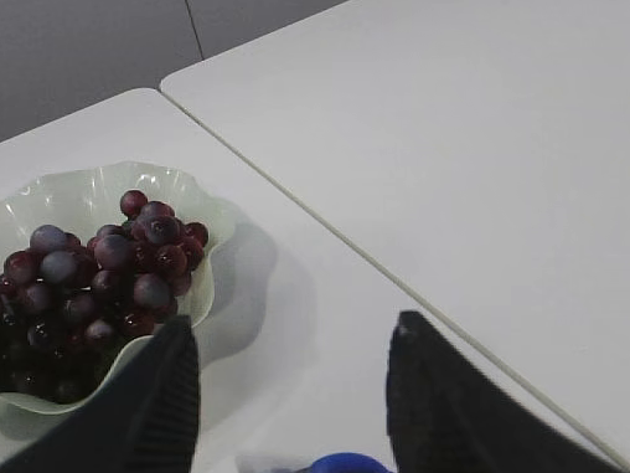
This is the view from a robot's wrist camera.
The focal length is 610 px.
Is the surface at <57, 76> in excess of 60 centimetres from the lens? Yep
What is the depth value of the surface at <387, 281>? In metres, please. Its depth is about 0.398 metres.
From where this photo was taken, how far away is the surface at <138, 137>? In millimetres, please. Estimated at 609 millimetres.
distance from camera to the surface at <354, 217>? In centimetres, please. Close to 45.4 centimetres.
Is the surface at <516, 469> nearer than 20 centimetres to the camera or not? Yep
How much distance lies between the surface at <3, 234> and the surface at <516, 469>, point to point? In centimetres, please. It's about 44.9 centimetres.
